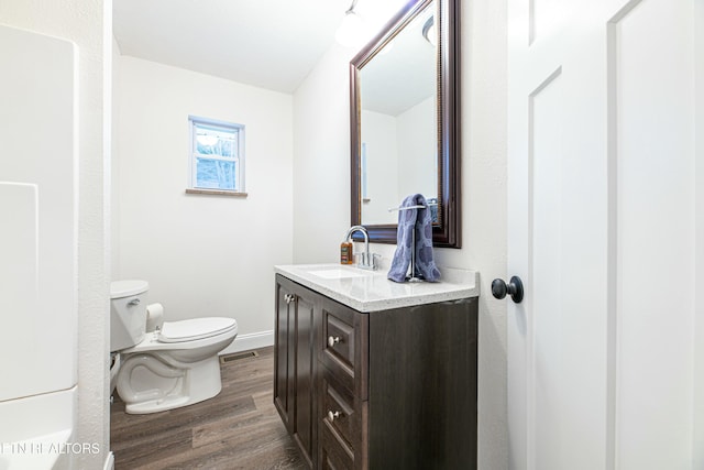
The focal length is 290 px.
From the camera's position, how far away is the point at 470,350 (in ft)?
3.30

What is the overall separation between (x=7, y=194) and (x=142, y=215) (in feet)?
5.12

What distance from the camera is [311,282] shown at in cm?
117

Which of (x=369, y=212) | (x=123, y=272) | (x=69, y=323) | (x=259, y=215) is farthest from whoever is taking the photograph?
(x=259, y=215)

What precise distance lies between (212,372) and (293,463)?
0.94 meters

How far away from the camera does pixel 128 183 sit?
2285mm

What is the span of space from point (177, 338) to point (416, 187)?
1.71 meters

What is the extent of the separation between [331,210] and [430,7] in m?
1.33

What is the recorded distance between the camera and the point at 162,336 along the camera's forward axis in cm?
184

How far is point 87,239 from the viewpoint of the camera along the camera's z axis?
1.05m

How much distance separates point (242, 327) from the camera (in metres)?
2.70

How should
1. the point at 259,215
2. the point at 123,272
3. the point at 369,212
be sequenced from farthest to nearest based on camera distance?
the point at 259,215, the point at 123,272, the point at 369,212

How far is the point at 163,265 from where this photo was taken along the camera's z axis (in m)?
2.41

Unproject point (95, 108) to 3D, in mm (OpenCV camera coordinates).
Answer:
(-950, -468, 1067)

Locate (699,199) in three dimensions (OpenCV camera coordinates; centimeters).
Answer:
(47, -5, 39)

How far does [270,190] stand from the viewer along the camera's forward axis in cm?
286

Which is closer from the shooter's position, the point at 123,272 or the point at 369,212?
the point at 369,212

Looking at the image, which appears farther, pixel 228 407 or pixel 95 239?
pixel 228 407

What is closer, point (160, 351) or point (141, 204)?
point (160, 351)

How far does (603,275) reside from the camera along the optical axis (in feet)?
1.75

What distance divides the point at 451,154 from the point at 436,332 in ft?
2.23

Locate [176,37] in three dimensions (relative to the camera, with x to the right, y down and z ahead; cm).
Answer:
(-128, -143, 210)

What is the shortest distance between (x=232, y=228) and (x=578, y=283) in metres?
2.63
